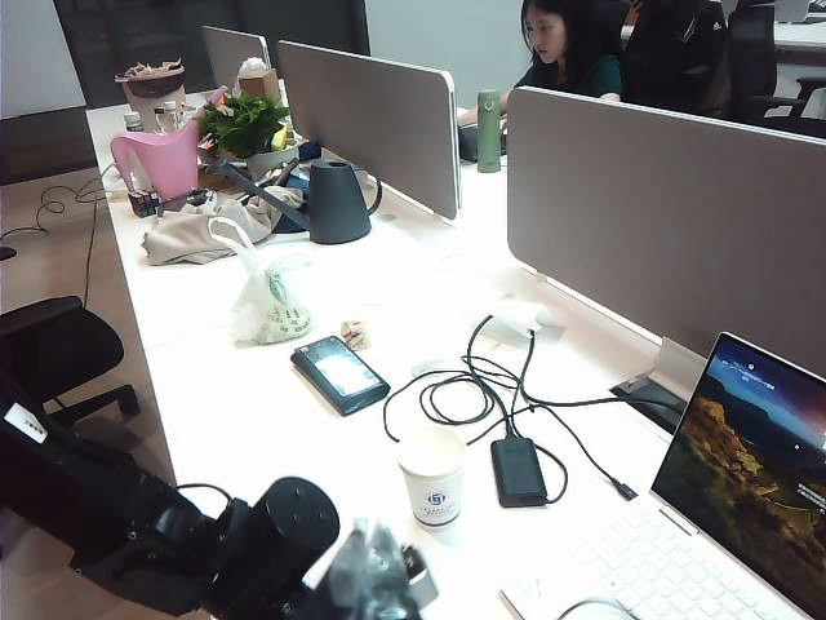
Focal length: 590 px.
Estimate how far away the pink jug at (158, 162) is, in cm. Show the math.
Physical size ≈ 17.0 cm
Edge pixels: (153, 133), (165, 199)
Size in pixels = √((165 − 153)² + (199 − 133)²) = 67 px
Depth = focal length × physical size / size in pixels = 590 × 17.0 / 67 = 149.7 cm
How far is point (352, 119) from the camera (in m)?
1.685
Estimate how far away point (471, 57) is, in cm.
432.6
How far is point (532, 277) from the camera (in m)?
1.137
